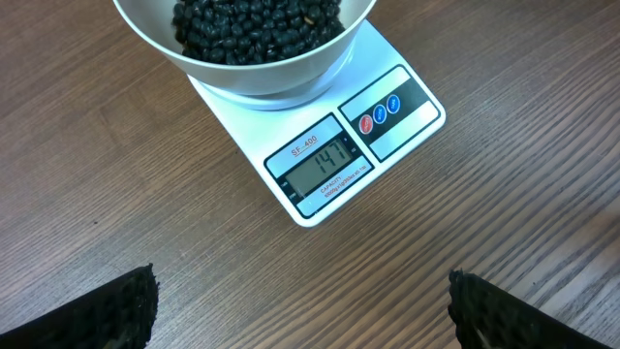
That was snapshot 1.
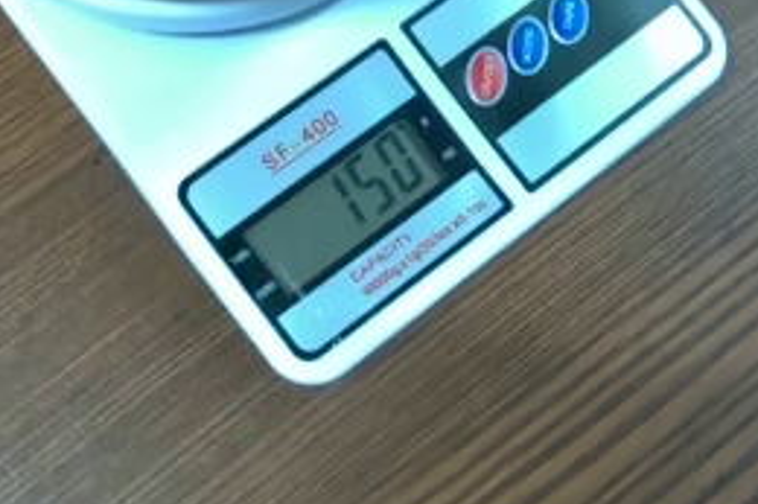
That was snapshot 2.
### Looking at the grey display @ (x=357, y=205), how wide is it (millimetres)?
19 millimetres

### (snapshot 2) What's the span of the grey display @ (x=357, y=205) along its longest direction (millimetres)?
50 millimetres

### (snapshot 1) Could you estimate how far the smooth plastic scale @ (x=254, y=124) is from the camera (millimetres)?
244 millimetres

